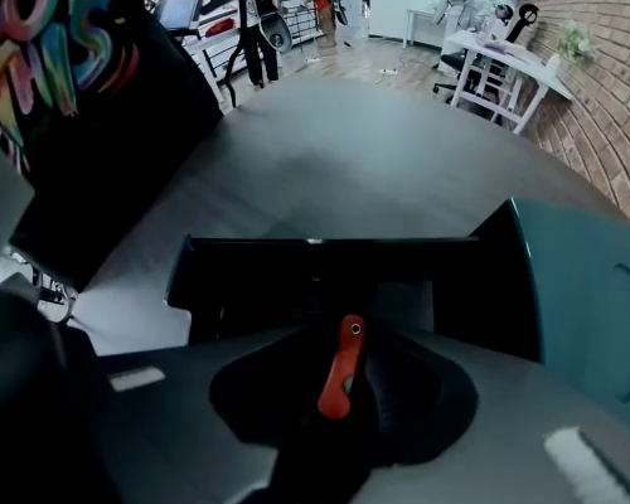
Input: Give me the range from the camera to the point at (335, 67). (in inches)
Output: 69.9 in.
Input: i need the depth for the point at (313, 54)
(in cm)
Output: 208.1 cm.
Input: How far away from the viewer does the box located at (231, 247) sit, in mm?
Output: 104 mm.
